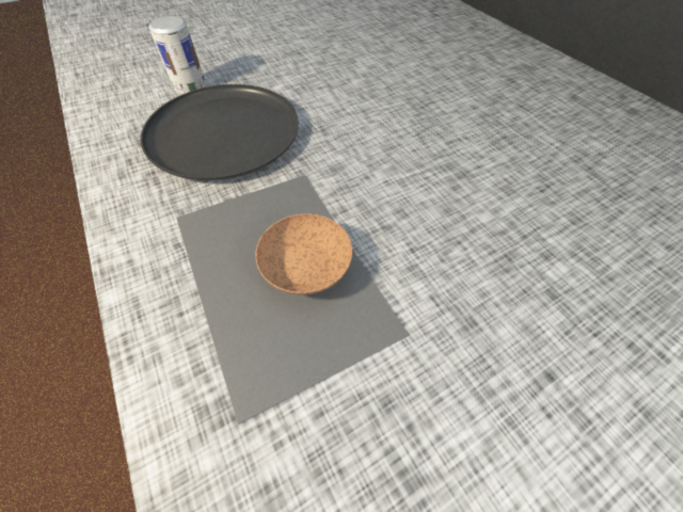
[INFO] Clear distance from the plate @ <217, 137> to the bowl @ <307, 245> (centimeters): 13
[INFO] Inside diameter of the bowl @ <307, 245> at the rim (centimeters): 12
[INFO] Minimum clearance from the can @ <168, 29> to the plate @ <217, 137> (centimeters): 2
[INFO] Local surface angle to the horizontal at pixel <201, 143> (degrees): 0
